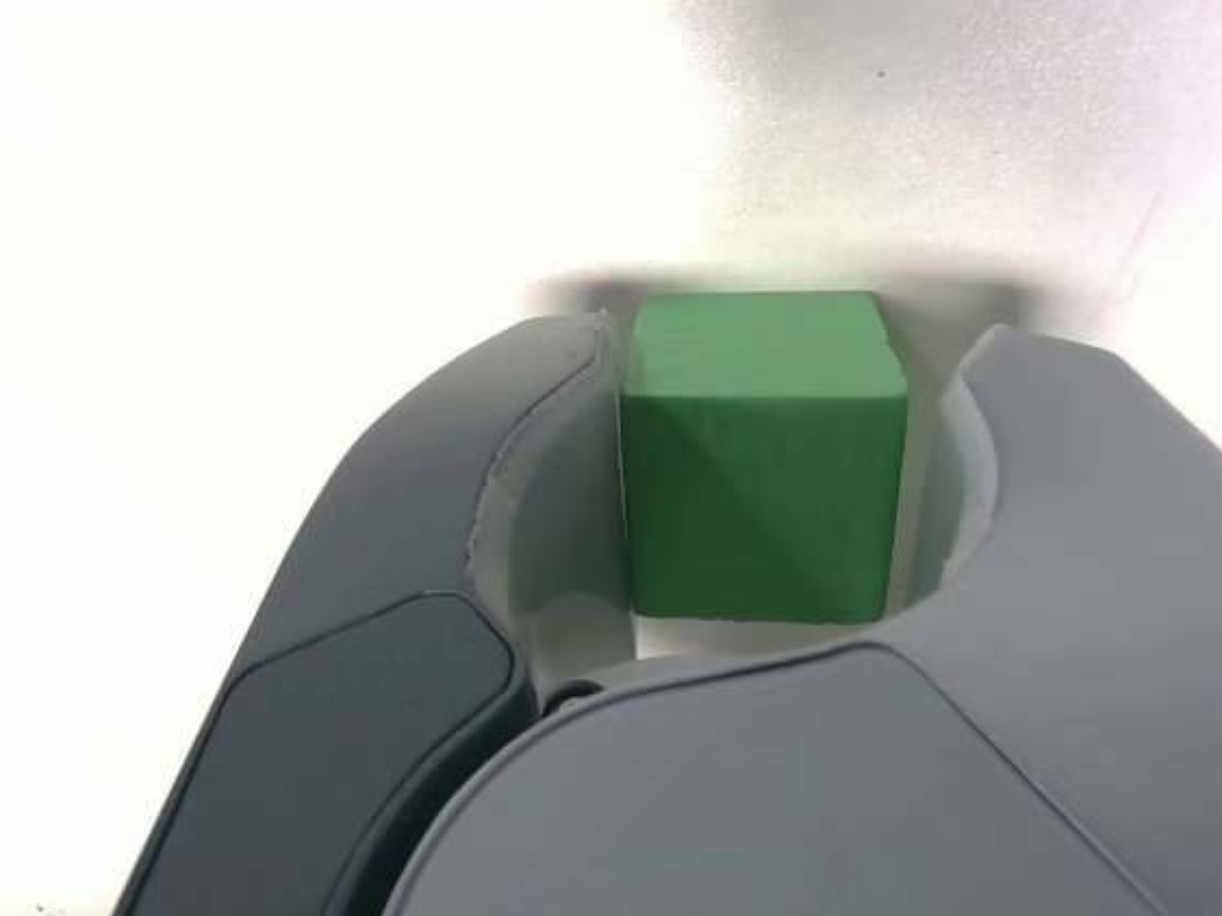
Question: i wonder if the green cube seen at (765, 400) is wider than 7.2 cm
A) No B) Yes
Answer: A

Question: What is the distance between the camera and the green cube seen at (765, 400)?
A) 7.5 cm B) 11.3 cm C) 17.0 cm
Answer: B

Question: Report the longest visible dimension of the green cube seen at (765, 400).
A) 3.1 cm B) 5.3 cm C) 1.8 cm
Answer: B

